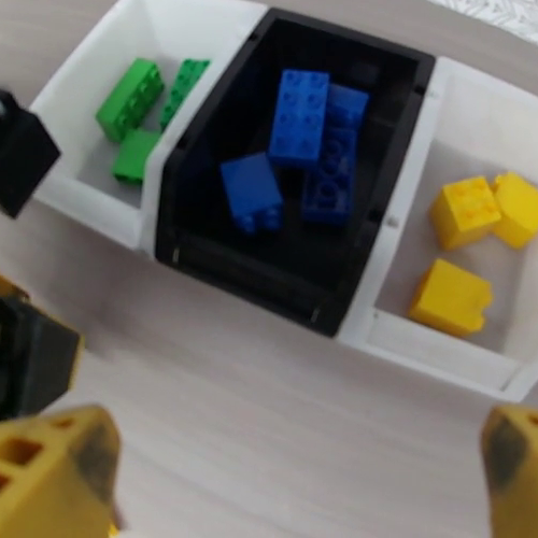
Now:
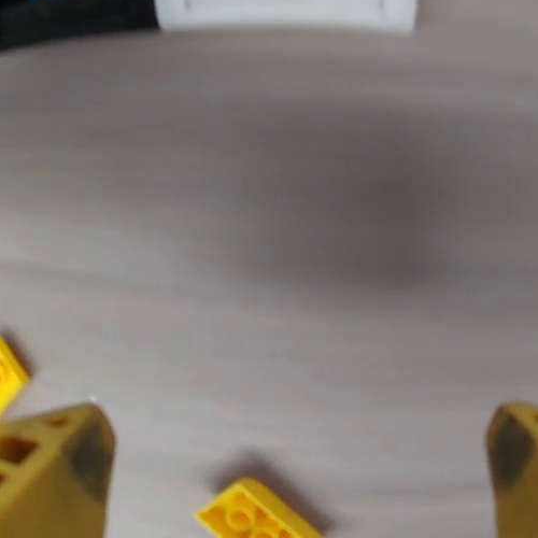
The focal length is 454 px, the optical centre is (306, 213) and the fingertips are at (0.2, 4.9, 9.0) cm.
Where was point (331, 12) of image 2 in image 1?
[470, 380]
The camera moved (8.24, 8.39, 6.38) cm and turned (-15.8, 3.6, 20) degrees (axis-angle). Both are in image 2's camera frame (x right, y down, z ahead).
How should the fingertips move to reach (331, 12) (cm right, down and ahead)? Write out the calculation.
Same point in image 1: (470, 380)
Lens distortion: too large to triangulate
Estimated depth ≈ 18.7 cm
Right of the camera ≈ 1.2 cm
Down from the camera ≈ -9.0 cm
Offset = (right, down, depth) - fingertips = (1.2, -9.0, 18.7) - (0.2, 4.9, 9.0) = (1.0, -13.9, 9.7) cm
Between the fingers? no
